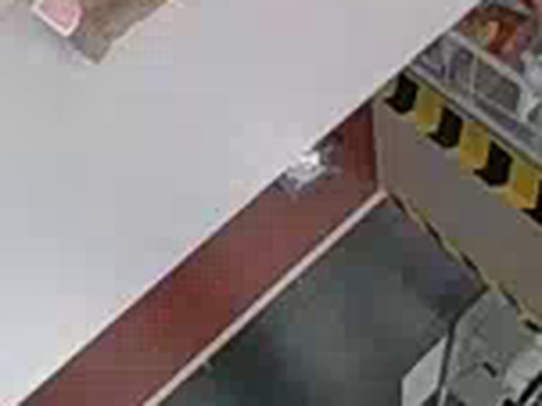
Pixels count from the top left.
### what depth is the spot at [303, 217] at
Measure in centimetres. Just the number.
301.6

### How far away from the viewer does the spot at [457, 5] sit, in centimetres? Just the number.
68.9

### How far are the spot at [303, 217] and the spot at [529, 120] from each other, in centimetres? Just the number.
101.1

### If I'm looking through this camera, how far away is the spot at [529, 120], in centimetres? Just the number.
228.5

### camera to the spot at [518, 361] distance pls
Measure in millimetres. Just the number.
7643

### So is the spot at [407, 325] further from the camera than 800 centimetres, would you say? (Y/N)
N

